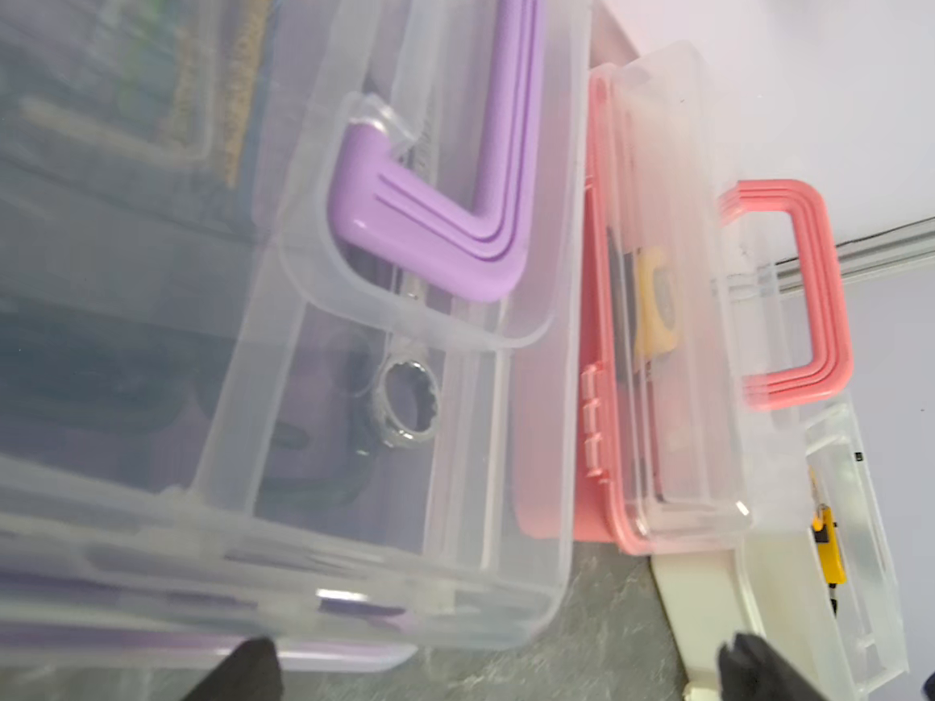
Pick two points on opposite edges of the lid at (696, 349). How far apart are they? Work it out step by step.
True size ≈ 23.7 cm
Opposite edges: (691, 549), (703, 74)
Apparent size = sqrt((703 - 691)^2 + (549 - 74)^2) = 475 px
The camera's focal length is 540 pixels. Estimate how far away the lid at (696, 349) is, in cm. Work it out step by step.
Distance = focal length * true size / apparent size = 540 * 23.7 / 475 = 26.9 cm
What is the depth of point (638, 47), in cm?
38.6
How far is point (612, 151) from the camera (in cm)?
29.9
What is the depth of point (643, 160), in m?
0.29
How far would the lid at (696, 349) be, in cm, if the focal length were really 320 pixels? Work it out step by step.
Distance = focal length * true size / apparent size = 320 * 23.7 / 475 = 16.0 cm
